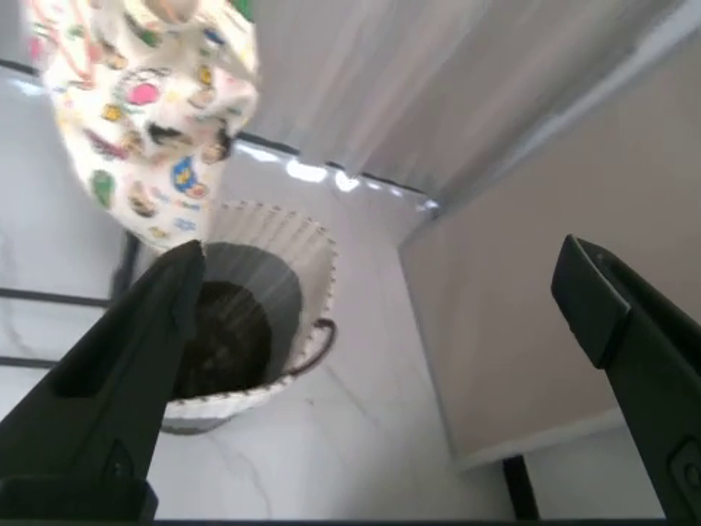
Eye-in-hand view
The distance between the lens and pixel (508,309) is 139.0 centimeters.
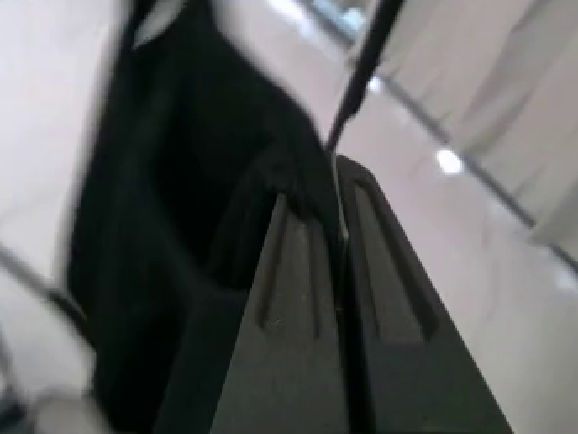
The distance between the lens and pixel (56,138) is 147.8 centimeters.
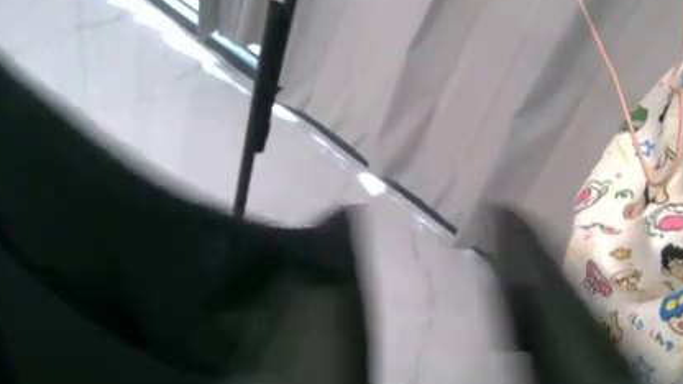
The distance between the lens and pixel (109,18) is 226.0 centimeters.
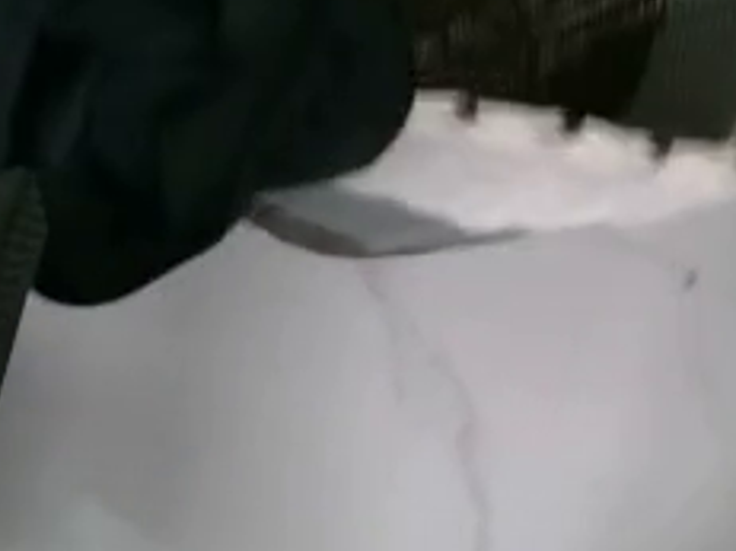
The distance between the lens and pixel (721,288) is 89.1 centimeters.
